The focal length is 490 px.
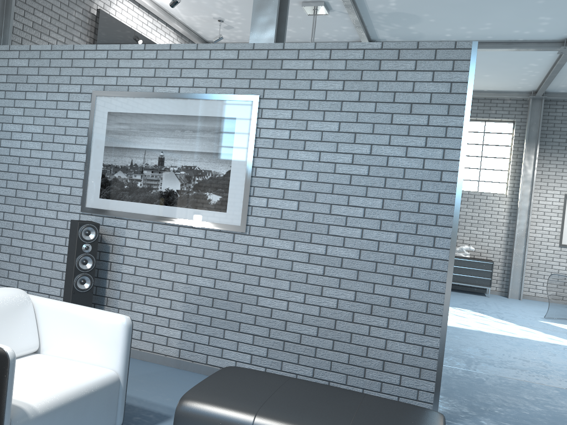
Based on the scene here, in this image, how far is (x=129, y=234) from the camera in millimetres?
3939

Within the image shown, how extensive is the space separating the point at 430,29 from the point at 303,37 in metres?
1.97

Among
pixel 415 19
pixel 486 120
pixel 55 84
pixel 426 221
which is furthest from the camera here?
pixel 486 120

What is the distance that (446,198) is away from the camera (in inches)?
125

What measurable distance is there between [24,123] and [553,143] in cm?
914

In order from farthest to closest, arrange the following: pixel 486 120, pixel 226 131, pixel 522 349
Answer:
1. pixel 486 120
2. pixel 522 349
3. pixel 226 131

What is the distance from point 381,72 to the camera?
3326 mm

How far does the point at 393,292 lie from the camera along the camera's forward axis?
327 centimetres

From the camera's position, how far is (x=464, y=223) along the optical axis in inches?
393

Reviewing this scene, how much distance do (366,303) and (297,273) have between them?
0.53 meters

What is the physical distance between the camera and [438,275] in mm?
3181

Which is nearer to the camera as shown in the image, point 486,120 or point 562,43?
point 562,43

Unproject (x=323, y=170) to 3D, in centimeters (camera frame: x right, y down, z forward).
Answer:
(28, -30, 344)

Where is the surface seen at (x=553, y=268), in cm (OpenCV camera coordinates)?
(520, 107, 946)

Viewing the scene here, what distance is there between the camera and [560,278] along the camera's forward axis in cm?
775

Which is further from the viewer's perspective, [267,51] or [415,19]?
[415,19]

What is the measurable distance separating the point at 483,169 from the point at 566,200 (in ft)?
5.31

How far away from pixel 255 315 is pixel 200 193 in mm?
998

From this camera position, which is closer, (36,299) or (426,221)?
(36,299)

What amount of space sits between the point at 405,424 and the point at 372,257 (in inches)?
47.3

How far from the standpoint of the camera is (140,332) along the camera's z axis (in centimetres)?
388

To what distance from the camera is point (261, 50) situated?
3607 mm

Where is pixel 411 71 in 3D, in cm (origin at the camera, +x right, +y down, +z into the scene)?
(85, -94, 326)
